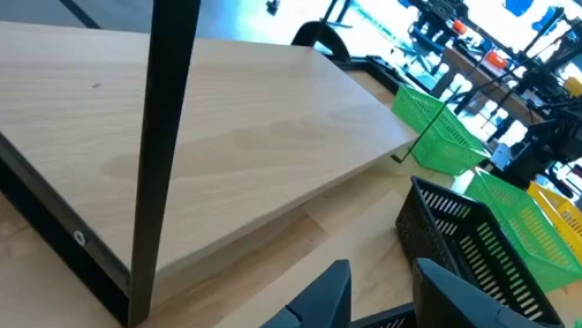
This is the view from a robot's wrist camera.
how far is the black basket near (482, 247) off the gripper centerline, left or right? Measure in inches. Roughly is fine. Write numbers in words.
Five inches right
